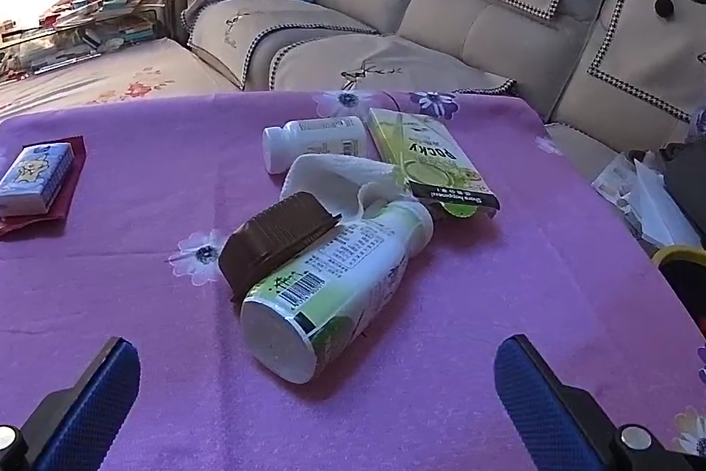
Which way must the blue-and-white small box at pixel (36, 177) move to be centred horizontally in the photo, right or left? Right.
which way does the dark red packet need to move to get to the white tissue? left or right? Right.
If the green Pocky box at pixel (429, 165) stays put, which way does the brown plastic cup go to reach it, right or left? Right.
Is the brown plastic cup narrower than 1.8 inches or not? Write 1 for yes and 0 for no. 1
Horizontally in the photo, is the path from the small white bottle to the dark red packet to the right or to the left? Left.
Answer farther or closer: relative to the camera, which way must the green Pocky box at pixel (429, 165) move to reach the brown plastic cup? Closer.
